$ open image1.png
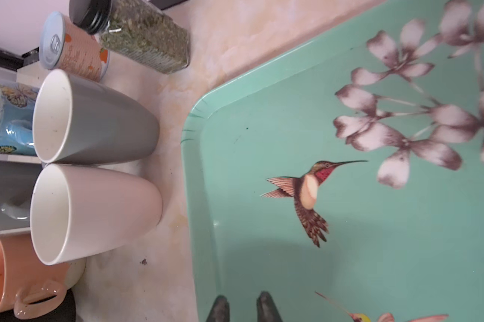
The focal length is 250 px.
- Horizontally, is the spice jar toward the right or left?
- left
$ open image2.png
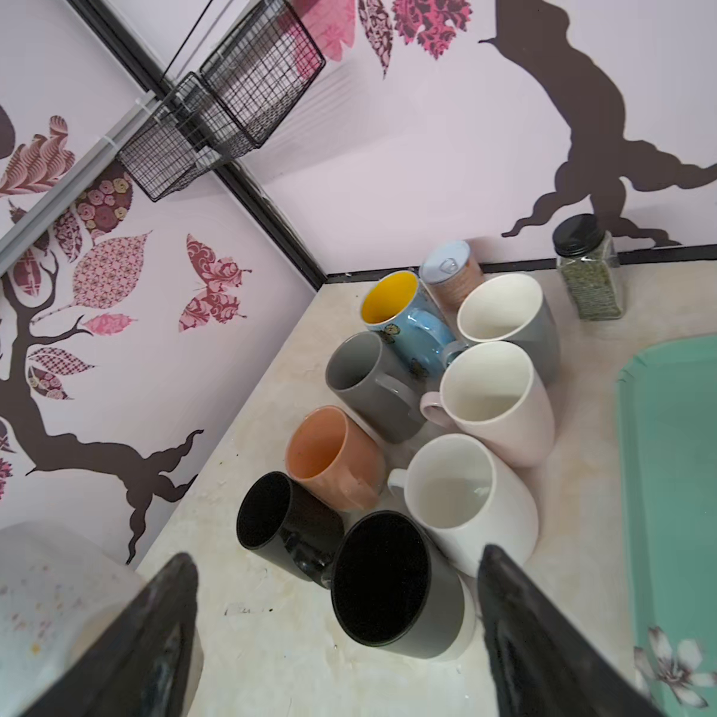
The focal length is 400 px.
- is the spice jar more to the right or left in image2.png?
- right
